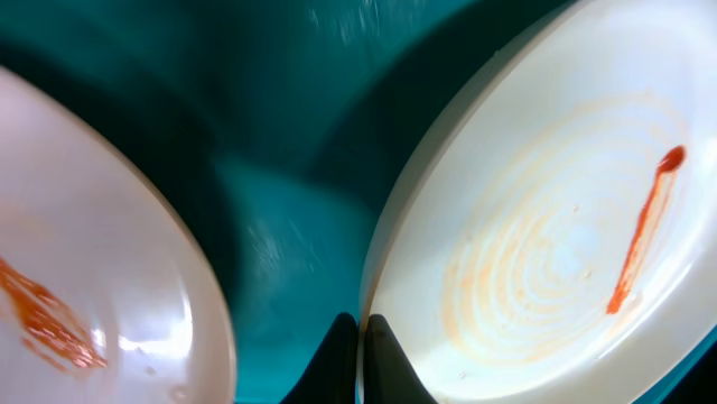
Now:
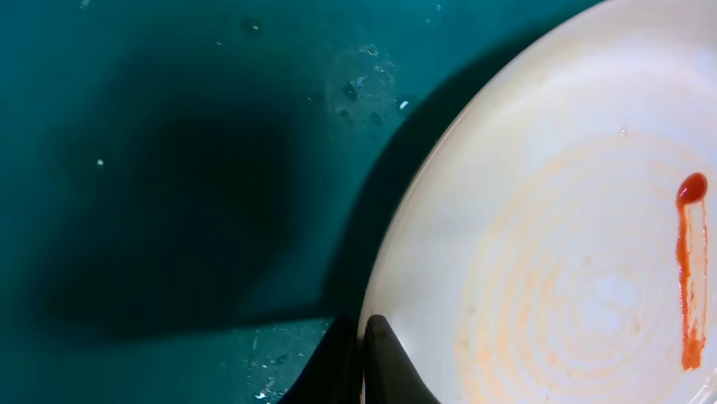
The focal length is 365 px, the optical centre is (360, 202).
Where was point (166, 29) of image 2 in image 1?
out of view
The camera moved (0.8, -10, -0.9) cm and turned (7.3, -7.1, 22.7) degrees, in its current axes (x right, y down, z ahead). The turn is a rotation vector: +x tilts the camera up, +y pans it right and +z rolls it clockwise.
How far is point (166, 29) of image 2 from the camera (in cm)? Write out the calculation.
Match in image 1: out of view, so can't triangulate
Estimated depth ≈ 7.9 cm
